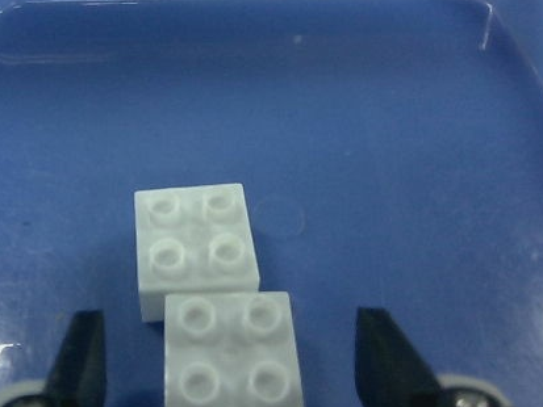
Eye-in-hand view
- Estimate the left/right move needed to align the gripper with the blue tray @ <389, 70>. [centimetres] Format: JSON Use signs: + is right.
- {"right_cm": 6.9}
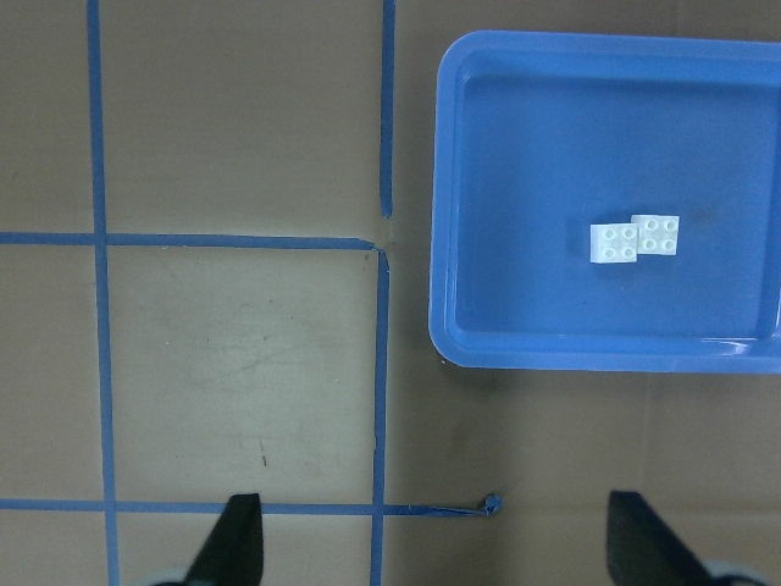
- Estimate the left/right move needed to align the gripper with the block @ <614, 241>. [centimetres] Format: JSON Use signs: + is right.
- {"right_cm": 16.6}
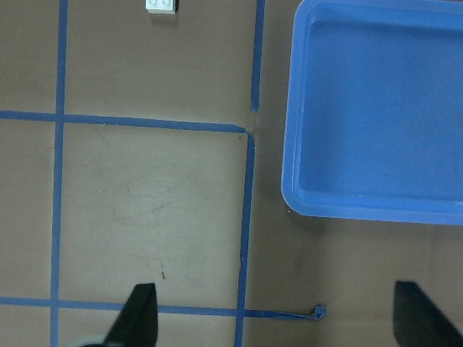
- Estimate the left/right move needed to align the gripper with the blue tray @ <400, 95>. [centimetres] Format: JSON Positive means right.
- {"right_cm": 17.7}
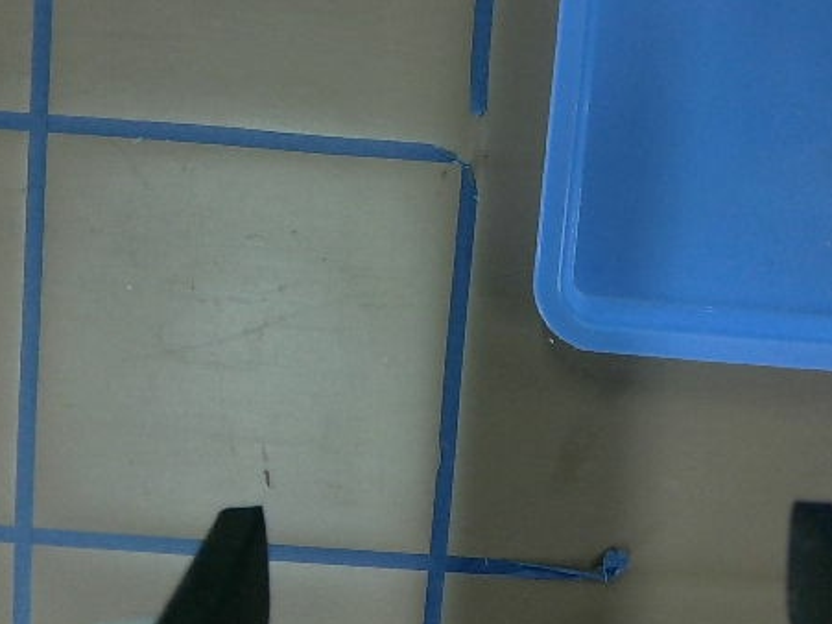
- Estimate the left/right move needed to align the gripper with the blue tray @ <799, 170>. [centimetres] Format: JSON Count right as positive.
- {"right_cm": 17.3}
